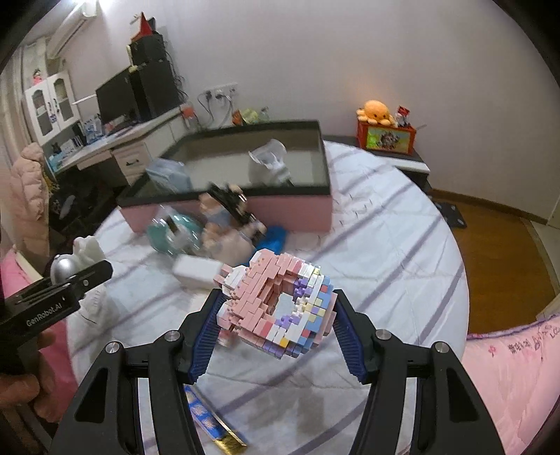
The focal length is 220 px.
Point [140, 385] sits 5.1 in from the camera.
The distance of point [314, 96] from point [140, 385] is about 55.9 in.
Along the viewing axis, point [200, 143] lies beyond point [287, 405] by 11.1 in.
